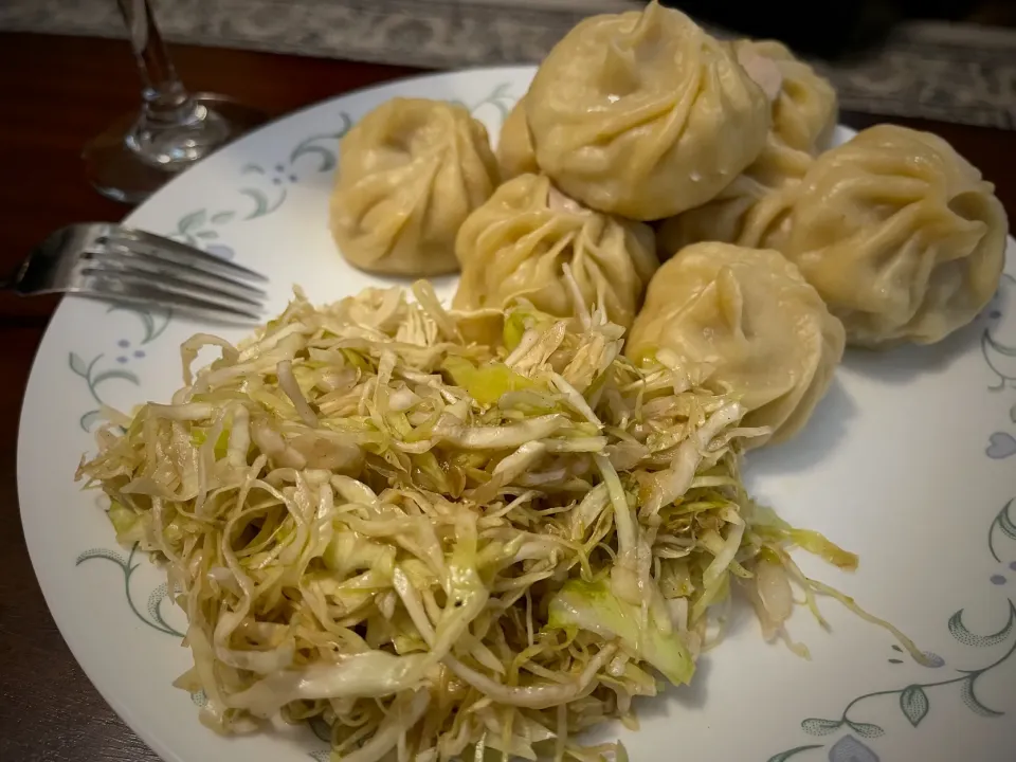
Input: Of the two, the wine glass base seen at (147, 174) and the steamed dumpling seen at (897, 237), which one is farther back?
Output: That's the wine glass base.
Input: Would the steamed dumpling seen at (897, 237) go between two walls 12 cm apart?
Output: yes
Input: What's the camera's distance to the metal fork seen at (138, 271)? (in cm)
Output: 34.0 cm.
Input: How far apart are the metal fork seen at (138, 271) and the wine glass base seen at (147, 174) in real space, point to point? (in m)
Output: I'd say 0.099 m.
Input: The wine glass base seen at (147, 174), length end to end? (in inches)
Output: It's 2.6 in long.
